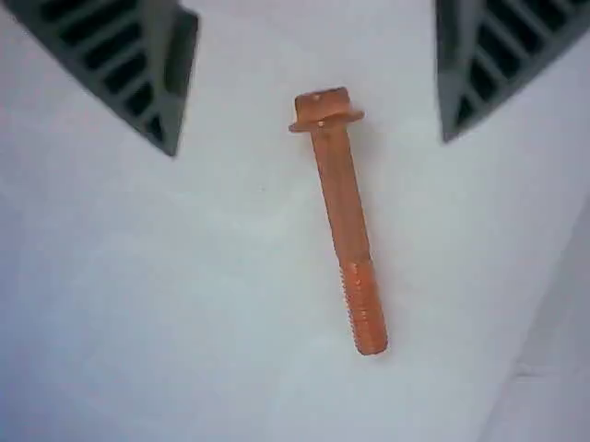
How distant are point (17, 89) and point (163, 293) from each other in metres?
0.143

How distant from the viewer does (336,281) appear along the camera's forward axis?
244 mm

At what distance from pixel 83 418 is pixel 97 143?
0.497 feet

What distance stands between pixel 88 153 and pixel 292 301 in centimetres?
14.5

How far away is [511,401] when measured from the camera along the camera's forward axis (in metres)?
0.246

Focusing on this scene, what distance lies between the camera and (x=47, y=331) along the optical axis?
0.229m

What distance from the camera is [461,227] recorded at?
253 mm

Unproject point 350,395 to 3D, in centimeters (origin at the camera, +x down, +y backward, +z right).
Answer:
(10.2, -23.9, 3.7)

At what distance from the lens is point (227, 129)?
0.248 m

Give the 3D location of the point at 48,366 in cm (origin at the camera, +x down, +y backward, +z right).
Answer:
(8.1, -22.8, -12.8)

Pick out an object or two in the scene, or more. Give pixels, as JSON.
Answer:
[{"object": "bolt", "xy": [342, 222]}]

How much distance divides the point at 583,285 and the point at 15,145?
13.54 inches

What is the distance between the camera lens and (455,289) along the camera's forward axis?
25.0 centimetres

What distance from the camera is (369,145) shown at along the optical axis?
254 millimetres

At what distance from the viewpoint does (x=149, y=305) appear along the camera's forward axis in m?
0.235
